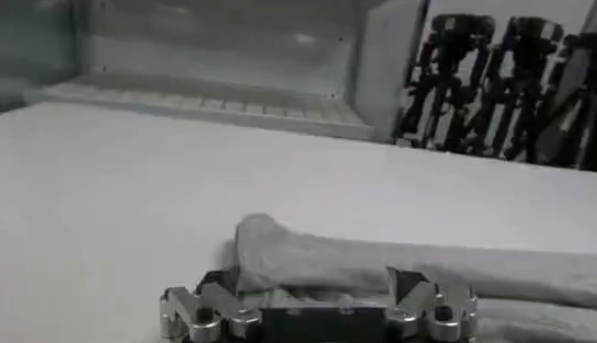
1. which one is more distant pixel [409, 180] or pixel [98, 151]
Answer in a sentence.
When pixel [409, 180] and pixel [98, 151] are compared by camera distance, the farther is pixel [409, 180].
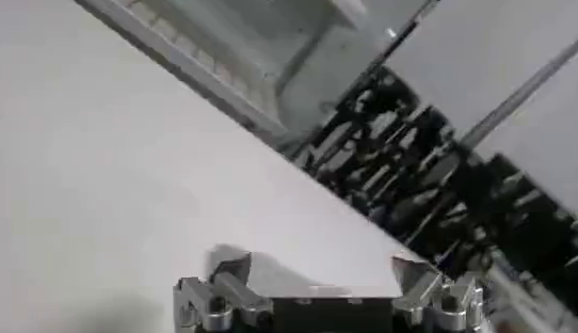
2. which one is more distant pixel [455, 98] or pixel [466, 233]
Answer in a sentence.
When pixel [455, 98] and pixel [466, 233] are compared by camera distance, the farther is pixel [455, 98].
